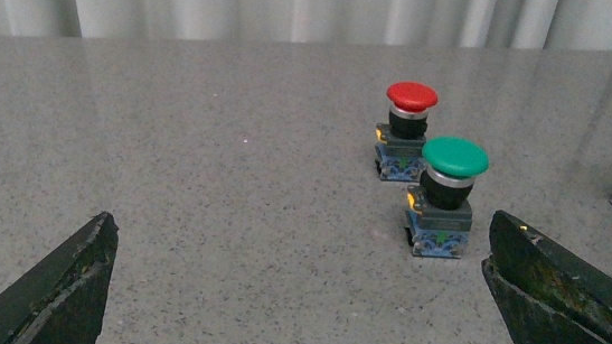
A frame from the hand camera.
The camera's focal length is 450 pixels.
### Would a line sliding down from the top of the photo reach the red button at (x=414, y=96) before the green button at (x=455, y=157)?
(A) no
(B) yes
B

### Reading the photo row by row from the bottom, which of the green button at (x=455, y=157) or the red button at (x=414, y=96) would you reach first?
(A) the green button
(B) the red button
A

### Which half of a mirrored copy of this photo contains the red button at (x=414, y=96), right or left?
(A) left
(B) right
A

